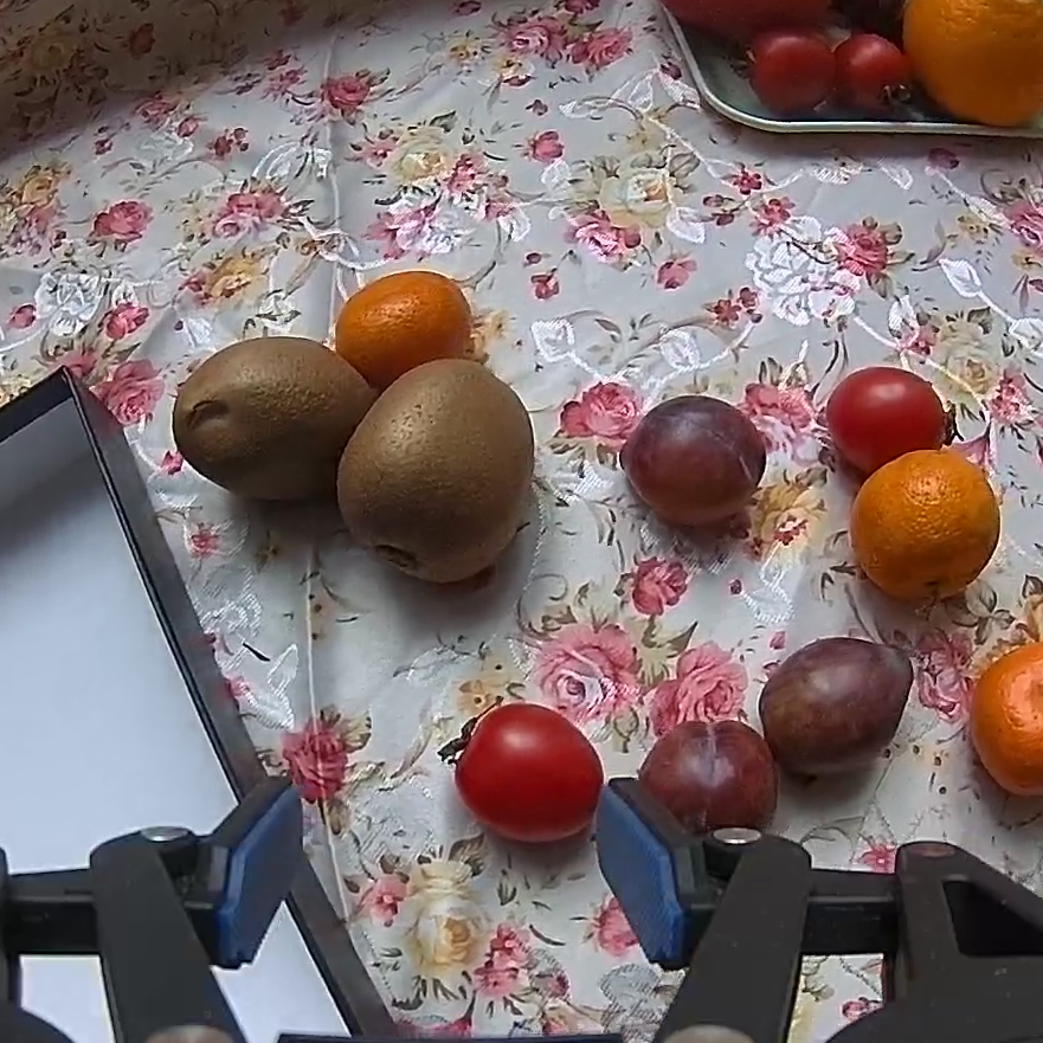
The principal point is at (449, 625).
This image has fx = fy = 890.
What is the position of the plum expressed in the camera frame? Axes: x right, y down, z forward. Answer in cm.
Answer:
(5.7, 4.4, 19.4)
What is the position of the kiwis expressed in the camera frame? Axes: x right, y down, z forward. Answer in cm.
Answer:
(-4.7, -4.1, 21.8)
